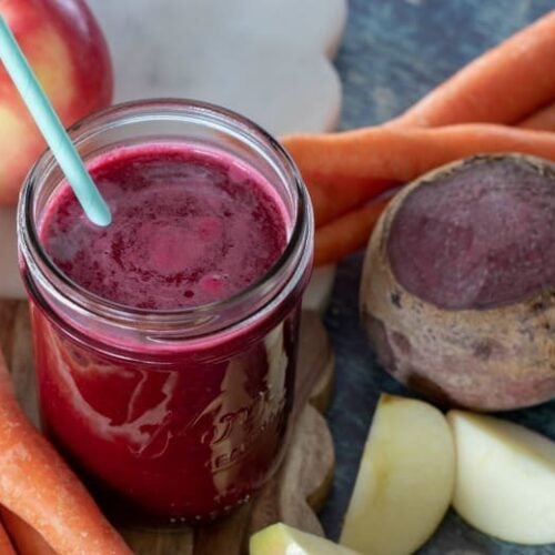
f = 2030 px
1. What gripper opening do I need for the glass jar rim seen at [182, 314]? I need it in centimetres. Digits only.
8.6
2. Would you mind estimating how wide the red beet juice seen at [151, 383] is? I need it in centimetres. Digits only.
7.9
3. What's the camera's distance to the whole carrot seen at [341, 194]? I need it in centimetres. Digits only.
74.5
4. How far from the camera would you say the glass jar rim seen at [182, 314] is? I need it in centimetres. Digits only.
57.7
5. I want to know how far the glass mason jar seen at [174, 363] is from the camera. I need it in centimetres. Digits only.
59.2
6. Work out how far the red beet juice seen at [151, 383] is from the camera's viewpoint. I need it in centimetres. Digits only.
60.5
